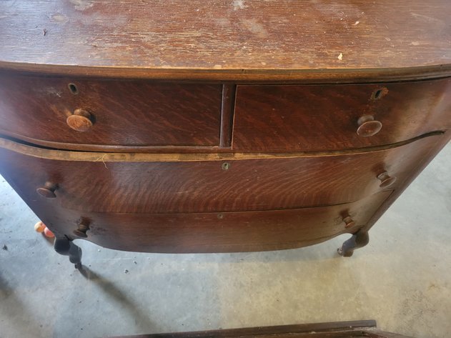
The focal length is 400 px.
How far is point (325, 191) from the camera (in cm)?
108.6
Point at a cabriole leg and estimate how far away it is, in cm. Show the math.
Position in the image: (68, 251)
Edge pixels: (56, 238), (81, 263)
Span in the image = √((81 - 56)² + (263 - 238)²) = 35 px
True span ≈ 12.0 cm
Distance from the camera = focal length · true span / span in the image = 400 · 12.0 / 35 = 137.1 cm
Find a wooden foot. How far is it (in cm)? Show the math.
Position in the image: (354, 244)
Edge pixels: (339, 254), (367, 234)
Span in the image = √((367 - 339)² + (254 - 234)²) = 34 px
True span ≈ 13.2 cm
Distance from the camera = focal length · true span / span in the image = 400 · 13.2 / 34 = 155.3 cm
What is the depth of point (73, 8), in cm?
83.2
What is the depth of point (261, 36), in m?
0.80
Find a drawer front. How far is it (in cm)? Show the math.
Position in the image: (215, 228)
Edge pixels: (55, 231), (367, 222)
Span in the image = √((367 - 55)² + (231 - 222)²) = 312 px
True span ≈ 96.3 cm
Distance from the camera = focal length · true span / span in the image = 400 · 96.3 / 312 = 123.5 cm
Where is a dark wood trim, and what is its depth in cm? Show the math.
Position in the image: (227, 114)
Edge pixels: (224, 147), (229, 84)
Span in the image = √((229 - 224)² + (147 - 84)²) = 63 px
True span ≈ 13.1 cm
Distance from the camera = focal length · true span / span in the image = 400 · 13.1 / 63 = 83.2 cm
